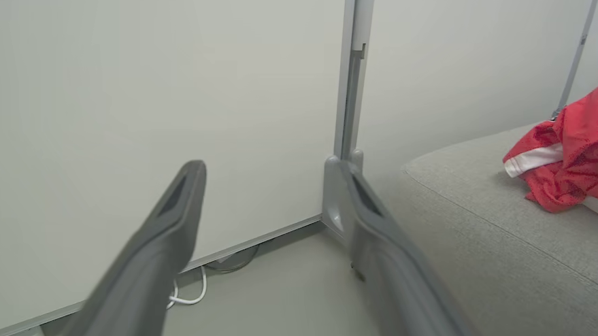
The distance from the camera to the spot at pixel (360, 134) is 84.7 cm.
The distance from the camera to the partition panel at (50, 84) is 45.0 cm.
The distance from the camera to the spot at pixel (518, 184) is 47.1 cm.
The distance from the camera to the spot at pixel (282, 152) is 73.4 cm.
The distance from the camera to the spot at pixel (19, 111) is 44.2 cm.
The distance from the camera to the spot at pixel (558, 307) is 36.3 cm.
